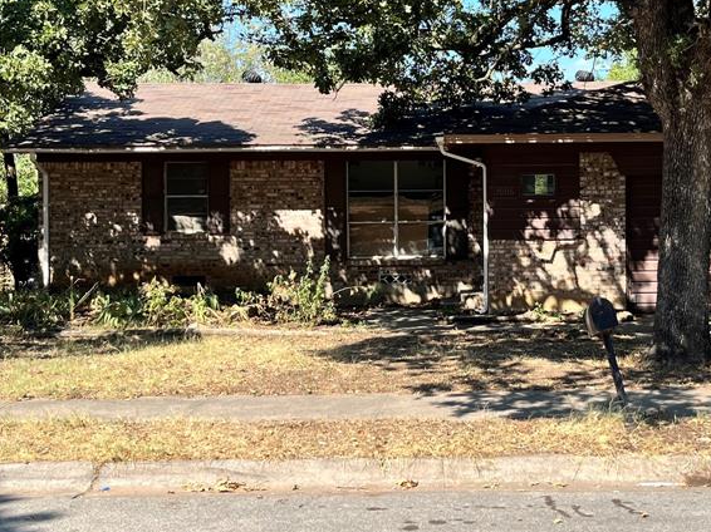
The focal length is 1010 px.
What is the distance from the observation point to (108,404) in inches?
374

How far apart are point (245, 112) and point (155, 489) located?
44.1 ft

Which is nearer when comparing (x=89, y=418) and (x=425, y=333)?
(x=89, y=418)

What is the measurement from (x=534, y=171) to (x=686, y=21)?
5.55 meters

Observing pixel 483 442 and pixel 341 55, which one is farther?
pixel 341 55

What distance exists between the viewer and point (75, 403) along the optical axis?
379 inches

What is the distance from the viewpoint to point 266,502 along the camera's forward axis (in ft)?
22.5

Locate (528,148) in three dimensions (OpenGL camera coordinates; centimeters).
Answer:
(279, 189, -1602)

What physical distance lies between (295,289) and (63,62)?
485 cm

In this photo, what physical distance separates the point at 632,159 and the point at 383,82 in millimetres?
4429

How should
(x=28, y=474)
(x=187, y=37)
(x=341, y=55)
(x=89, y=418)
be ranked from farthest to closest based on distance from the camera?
(x=341, y=55), (x=187, y=37), (x=89, y=418), (x=28, y=474)

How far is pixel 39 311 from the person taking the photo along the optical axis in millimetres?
16281

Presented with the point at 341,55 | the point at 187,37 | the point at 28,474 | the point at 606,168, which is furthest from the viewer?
the point at 606,168

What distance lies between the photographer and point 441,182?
1822 cm

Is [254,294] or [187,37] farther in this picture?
[254,294]

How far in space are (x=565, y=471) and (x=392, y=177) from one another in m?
11.5

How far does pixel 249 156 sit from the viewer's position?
59.8ft

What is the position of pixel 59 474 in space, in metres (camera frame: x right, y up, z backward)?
(-2.07, -1.46, -7.48)

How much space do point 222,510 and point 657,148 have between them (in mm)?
11293

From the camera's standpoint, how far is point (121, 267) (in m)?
18.4

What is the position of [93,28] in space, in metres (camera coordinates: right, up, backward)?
(-3.58, 3.28, -14.04)

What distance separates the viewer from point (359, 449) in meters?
7.70

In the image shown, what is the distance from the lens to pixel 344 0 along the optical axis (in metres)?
12.2
